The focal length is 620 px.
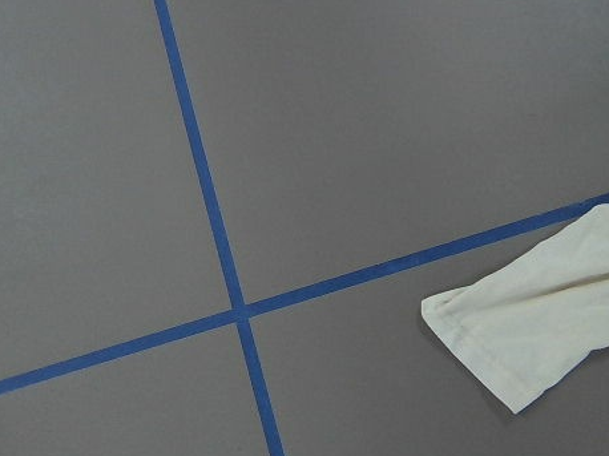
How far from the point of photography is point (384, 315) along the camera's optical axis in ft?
1.481

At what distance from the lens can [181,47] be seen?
0.515 meters

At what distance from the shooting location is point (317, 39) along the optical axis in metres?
0.502

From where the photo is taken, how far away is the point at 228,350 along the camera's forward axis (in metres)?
0.460

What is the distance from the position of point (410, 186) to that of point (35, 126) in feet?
1.026

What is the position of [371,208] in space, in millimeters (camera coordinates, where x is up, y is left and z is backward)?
(15, -51, -469)

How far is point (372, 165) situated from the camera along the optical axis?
18.71 inches

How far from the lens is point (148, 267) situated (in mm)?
479

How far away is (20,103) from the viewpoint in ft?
1.713

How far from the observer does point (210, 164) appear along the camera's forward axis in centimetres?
49.1

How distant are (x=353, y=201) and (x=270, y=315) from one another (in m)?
0.106

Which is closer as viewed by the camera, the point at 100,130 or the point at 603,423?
the point at 603,423

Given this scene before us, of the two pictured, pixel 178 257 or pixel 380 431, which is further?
pixel 178 257

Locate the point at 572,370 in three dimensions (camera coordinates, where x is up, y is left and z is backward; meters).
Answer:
(-0.099, -0.186, -0.429)

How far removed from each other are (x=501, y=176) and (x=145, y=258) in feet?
0.915

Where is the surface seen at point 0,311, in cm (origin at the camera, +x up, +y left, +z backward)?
(-6.5, 23.6, -48.6)

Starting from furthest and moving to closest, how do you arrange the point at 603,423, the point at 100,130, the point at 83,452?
the point at 100,130 → the point at 83,452 → the point at 603,423

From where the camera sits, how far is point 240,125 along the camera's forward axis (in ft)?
1.623

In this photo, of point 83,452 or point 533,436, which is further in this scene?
point 83,452

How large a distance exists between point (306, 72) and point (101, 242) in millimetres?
211

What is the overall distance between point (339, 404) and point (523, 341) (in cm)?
13.6

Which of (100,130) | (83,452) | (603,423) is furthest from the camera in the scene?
(100,130)

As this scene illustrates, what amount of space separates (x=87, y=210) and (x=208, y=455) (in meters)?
0.210
